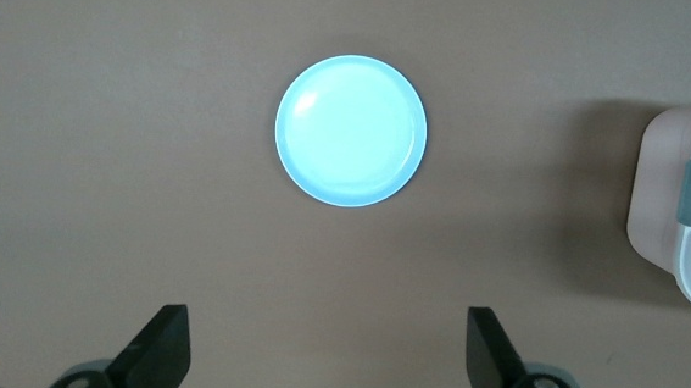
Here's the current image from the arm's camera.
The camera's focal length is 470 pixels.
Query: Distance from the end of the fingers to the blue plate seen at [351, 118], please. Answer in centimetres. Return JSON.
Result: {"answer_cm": 44.2}
